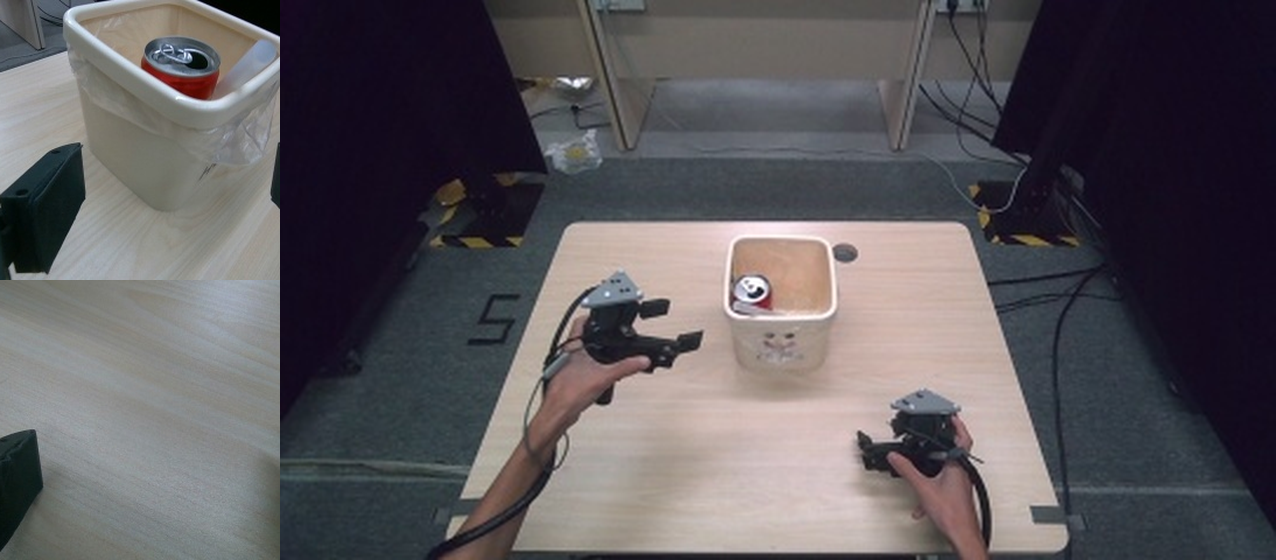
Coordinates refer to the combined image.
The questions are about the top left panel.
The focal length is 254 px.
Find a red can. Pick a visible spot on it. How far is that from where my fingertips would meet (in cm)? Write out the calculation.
Where the fingertips would meet: pixel (181, 157), depth: about 11.4 cm
Red can: pixel (182, 65), depth: about 17.0 cm
Forward = object depth - fingertip depth = 17.0 - 11.4 = 5.6 cm
Right of the fingertips: about 0.6 cm
Down from the fingertips: about -5.7 cm
Total distance = sqrt(forward^2 + right^2 + down^2) = sqrt(5.6^2 + 0.6^2 + (-5.7)^2) = 8.0 cm
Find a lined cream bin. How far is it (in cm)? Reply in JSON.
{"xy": [145, 152], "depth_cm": 21.1}
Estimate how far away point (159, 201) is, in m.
0.25
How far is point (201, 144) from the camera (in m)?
0.17
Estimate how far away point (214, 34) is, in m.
0.28
